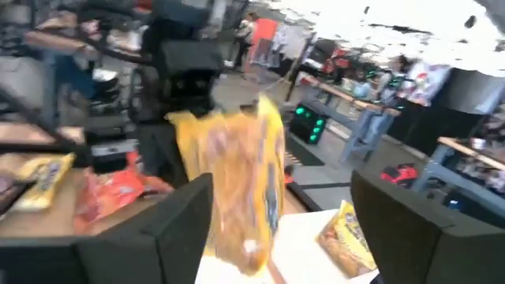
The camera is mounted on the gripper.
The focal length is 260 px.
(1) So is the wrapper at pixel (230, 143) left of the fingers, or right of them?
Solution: left
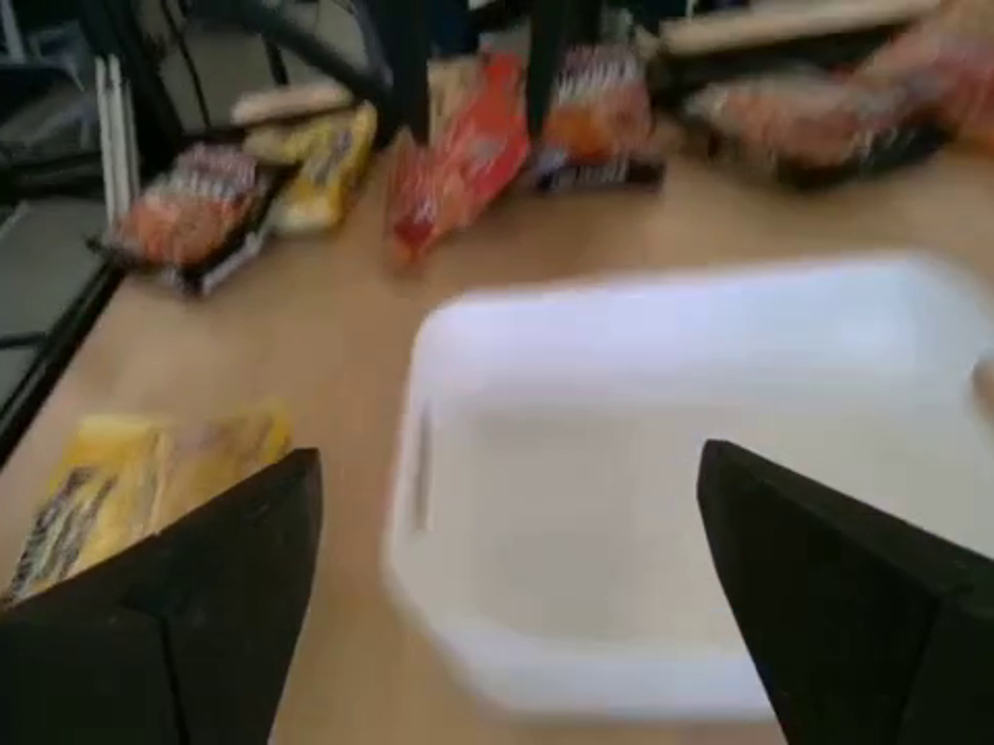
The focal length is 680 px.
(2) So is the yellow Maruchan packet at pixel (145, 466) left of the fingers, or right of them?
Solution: left
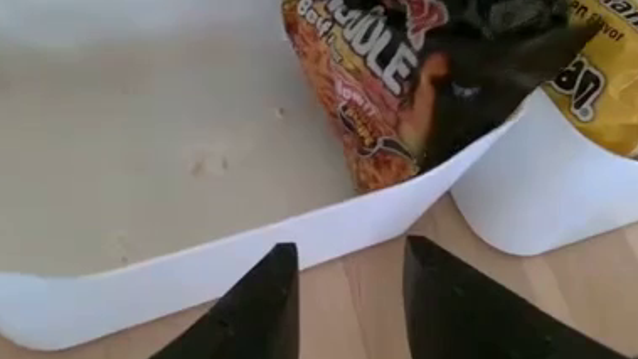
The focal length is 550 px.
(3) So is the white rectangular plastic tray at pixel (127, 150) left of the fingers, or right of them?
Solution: left
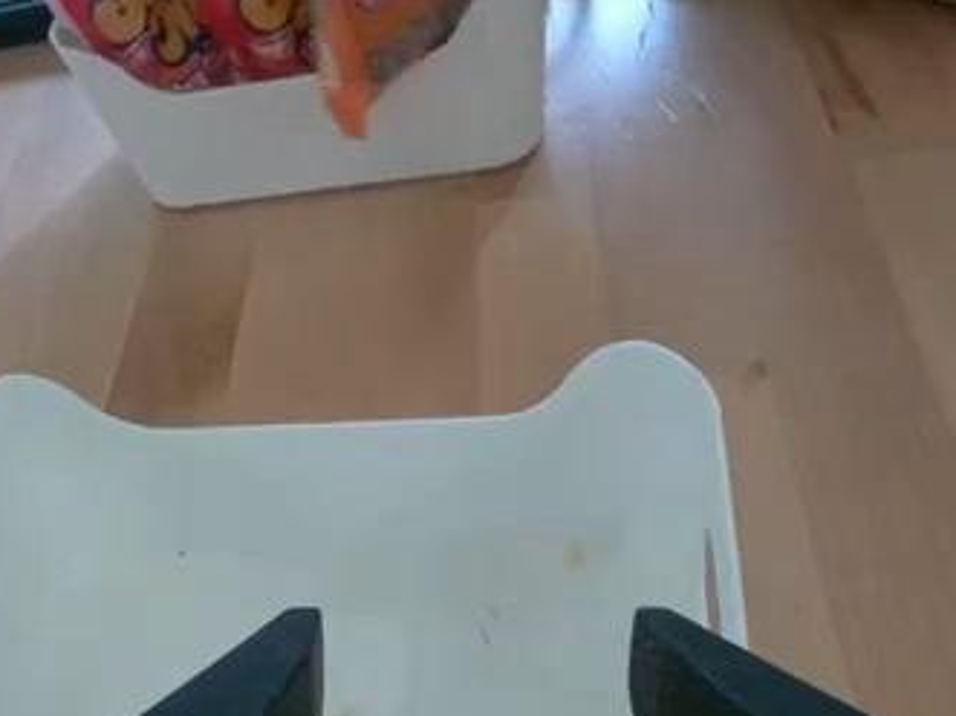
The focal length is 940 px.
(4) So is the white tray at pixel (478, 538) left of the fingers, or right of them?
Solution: right
